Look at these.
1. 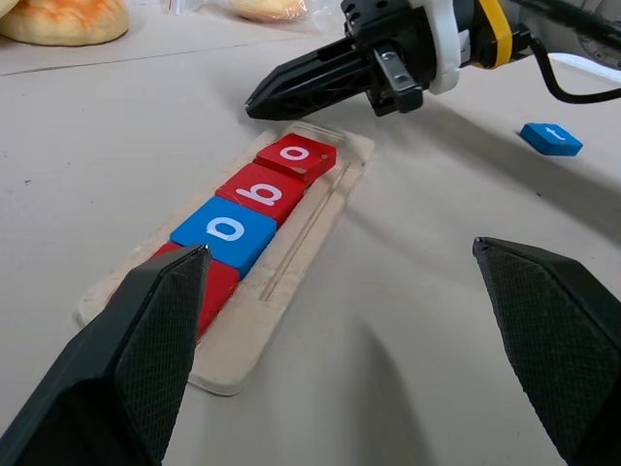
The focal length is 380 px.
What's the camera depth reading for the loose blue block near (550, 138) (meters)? 0.288 m
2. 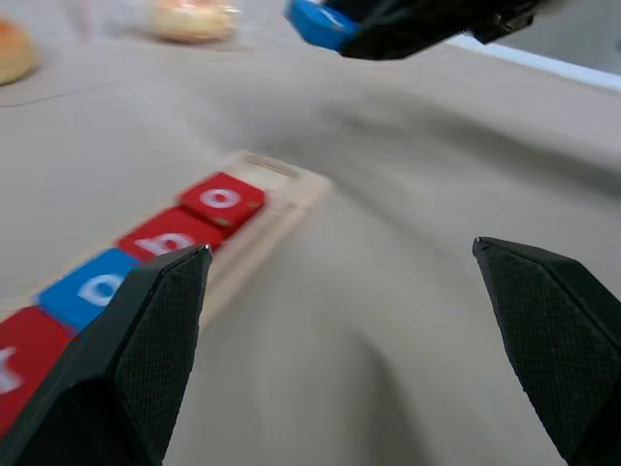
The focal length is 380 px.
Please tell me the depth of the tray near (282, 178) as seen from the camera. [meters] 0.229 m
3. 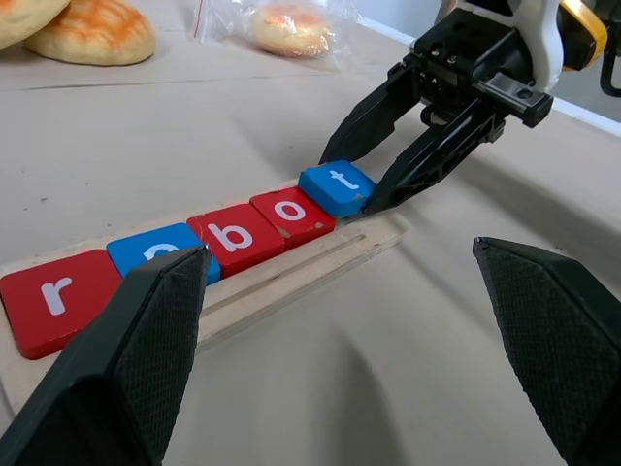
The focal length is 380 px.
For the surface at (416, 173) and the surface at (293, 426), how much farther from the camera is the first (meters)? 0.070 m
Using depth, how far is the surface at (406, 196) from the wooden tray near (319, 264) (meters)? 0.061 m
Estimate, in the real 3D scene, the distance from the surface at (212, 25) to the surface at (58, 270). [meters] 0.388 m
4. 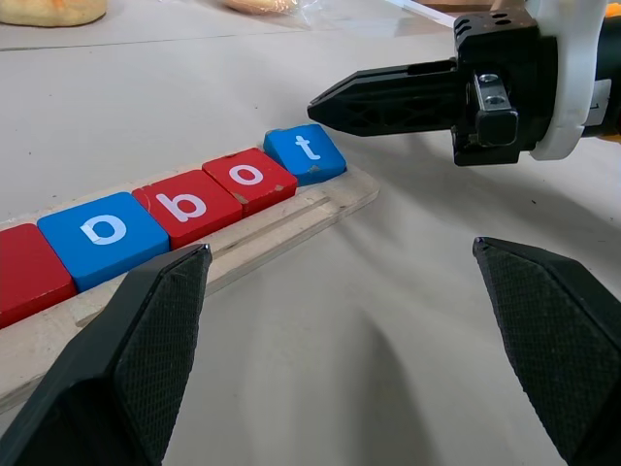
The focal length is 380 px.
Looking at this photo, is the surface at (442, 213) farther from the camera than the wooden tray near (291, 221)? yes
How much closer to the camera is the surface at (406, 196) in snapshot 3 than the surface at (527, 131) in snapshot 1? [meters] 0.106 m
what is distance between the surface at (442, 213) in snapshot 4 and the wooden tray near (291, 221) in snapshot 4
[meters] 0.087 m
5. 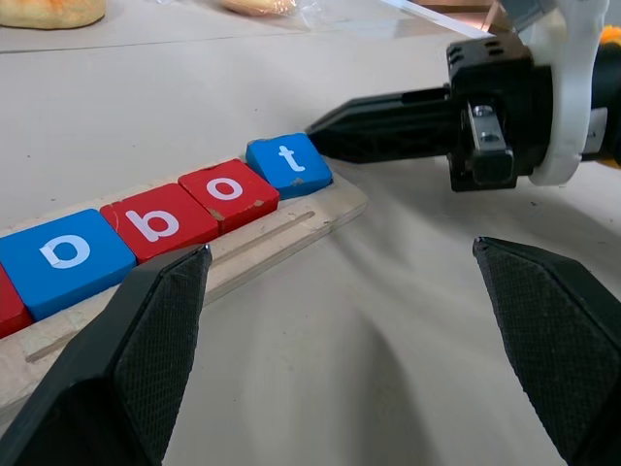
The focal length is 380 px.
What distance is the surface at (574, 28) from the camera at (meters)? 0.126 m
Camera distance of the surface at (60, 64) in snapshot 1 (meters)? 0.285 m
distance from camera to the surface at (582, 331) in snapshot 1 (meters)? 0.064 m
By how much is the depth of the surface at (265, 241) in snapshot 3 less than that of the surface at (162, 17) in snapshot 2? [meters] 0.221 m
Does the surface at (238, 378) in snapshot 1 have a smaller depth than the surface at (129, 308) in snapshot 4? no
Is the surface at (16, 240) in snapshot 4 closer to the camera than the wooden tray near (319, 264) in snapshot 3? yes
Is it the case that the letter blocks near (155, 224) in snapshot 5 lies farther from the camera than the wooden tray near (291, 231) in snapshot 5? no
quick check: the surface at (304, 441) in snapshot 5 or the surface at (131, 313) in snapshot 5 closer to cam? the surface at (131, 313) in snapshot 5
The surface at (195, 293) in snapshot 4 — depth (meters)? 0.093 m
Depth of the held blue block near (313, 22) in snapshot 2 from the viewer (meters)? 0.182 m
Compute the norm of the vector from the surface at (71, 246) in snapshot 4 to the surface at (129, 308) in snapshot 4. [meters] 0.070 m
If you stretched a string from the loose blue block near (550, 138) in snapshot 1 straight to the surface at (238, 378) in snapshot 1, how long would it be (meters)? 0.288 m
